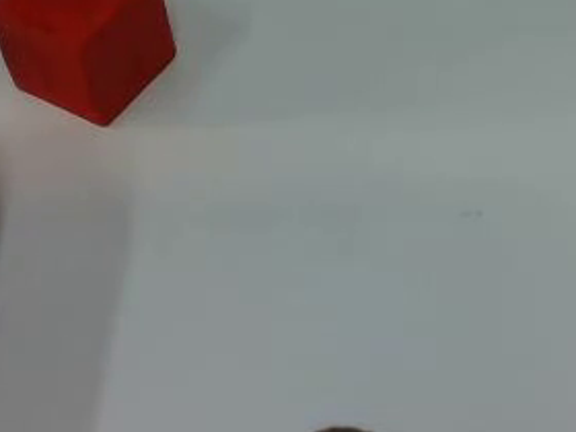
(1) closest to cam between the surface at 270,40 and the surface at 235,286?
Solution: The surface at 235,286.
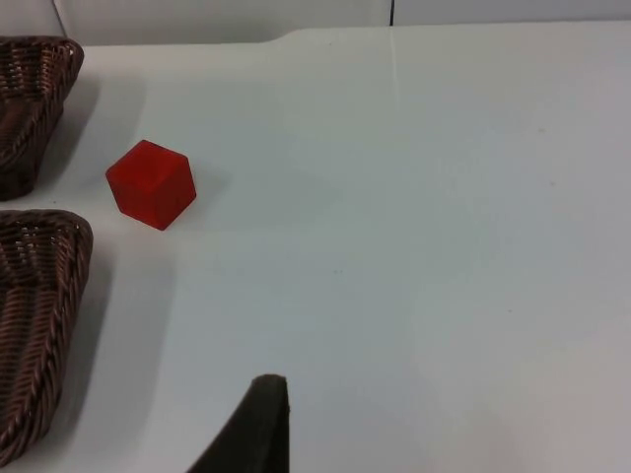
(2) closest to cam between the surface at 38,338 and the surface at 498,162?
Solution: The surface at 38,338.
